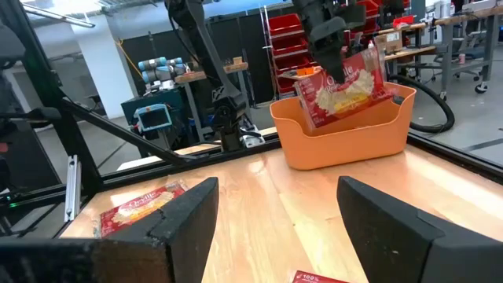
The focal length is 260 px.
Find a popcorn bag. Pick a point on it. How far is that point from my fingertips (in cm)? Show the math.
Where the fingertips would meet: pixel (277, 186), depth ≈ 10.9 cm
Popcorn bag: pixel (332, 101), depth ≈ 50.4 cm
Forward = object depth − fingertip depth = 50.4 − 10.9 = 39.5 cm
Right of the fingertips ≈ 14.8 cm
Down from the fingertips ≈ -10.1 cm
Straight-line distance = √(forward² + right² + down²) = √(39.5² + 14.8² + (-10.1)²) = 43.4 cm
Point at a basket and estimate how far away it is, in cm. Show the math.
Pixel: (367, 136)
Edge pixels: (279, 137), (411, 116)
Apparent span = √((411 − 279)² + (137 − 116)²) = 134 px
Physical span ≈ 24.2 cm
Depth = focal length × physical span / apparent span = 260 × 24.2 / 134 = 47.0 cm
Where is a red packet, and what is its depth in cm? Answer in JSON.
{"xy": [122, 215], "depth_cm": 45.5}
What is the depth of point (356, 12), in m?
0.46
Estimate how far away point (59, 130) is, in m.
0.56
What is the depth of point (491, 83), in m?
3.32
